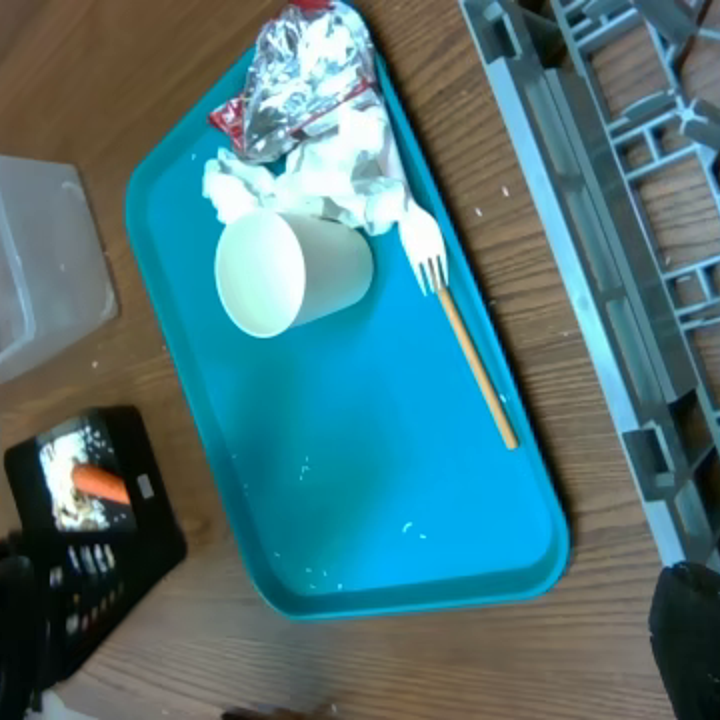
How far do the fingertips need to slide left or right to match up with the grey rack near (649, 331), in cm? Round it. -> right: 13
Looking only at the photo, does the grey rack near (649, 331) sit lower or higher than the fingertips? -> Higher.
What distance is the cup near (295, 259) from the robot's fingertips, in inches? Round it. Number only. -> 11
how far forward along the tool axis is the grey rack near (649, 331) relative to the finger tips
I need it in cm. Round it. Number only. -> 19
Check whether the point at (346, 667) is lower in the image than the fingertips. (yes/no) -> Yes.
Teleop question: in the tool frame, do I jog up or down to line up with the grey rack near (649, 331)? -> down
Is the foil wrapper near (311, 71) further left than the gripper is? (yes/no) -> Yes.
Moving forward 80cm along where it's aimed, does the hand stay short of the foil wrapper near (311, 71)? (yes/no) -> No.
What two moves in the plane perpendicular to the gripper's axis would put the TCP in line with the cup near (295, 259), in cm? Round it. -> left: 3 / down: 3
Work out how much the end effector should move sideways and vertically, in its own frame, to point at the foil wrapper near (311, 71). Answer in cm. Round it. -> left: 3 / up: 7
